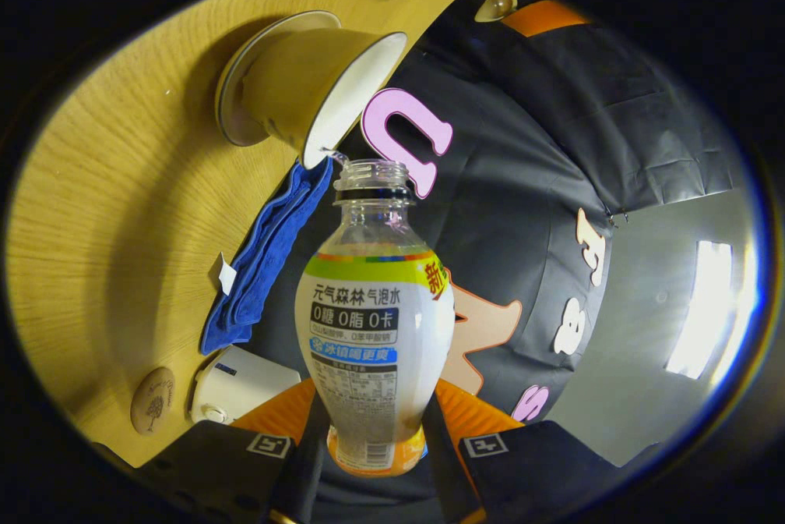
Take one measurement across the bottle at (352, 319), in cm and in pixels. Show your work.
Actual size ≈ 5.4 cm
Edge pixels: (296, 322), (454, 314)
Size in pixels = sqrt((454 - 296)^2 + (322 - 314)^2) = 158 px
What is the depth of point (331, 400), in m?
0.086
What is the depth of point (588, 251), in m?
0.777
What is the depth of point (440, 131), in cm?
63.5
